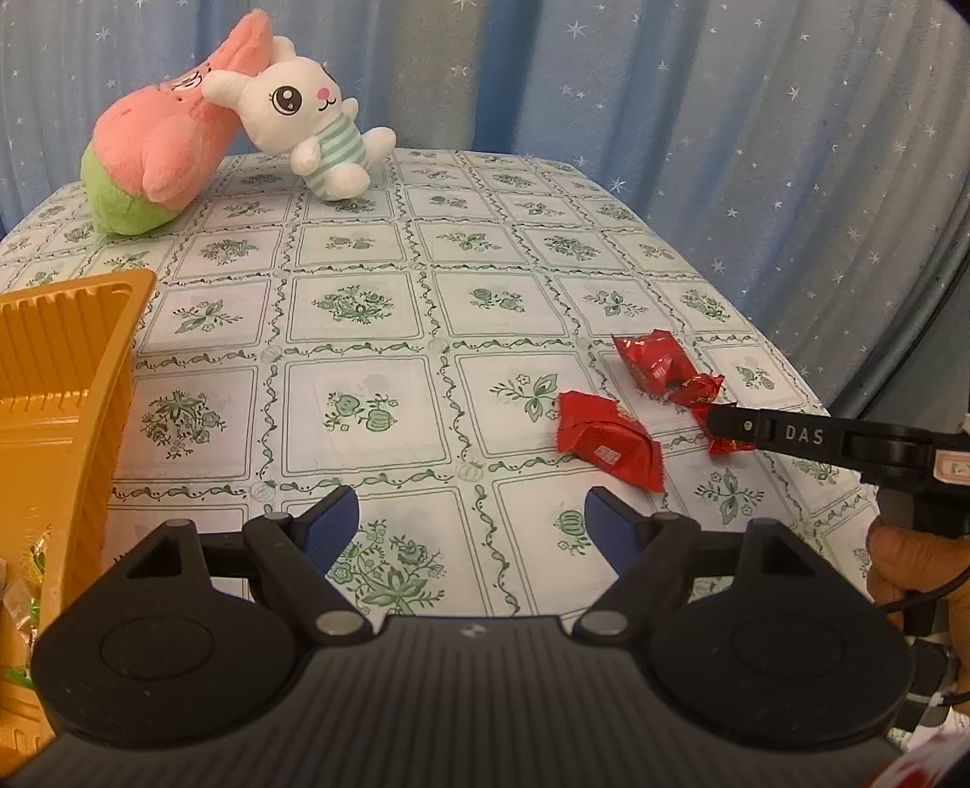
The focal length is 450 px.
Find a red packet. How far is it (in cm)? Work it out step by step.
Pixel: (607, 439)
Edges: (599, 468), (625, 412)
Size in pixels = sqrt((625 - 599)^2 + (468 - 412)^2) = 62 px
Physical size ≈ 3.2 cm
Depth = focal length * physical size / size in pixels = 450 * 3.2 / 62 = 23.2 cm
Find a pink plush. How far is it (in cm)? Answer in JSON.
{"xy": [152, 151], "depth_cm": 25.2}
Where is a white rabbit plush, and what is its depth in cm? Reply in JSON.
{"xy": [304, 114], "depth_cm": 32.8}
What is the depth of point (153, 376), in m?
0.221
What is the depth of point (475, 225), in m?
0.402
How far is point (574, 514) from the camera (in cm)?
21.0
